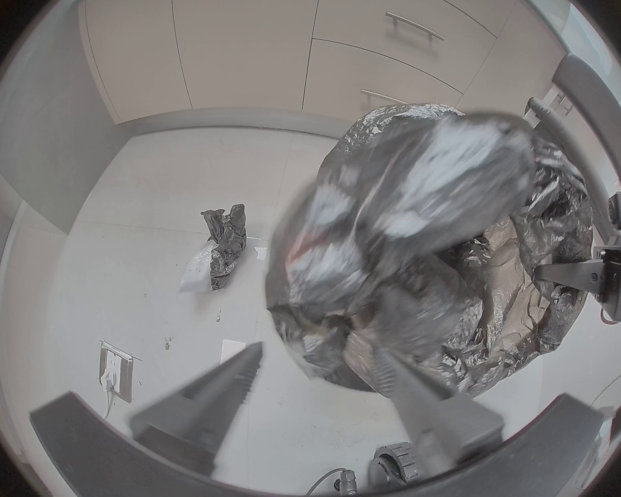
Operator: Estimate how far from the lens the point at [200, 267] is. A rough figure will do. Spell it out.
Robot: Twelve inches
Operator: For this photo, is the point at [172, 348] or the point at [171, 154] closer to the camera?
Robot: The point at [172, 348]
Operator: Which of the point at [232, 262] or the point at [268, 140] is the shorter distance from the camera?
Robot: The point at [232, 262]
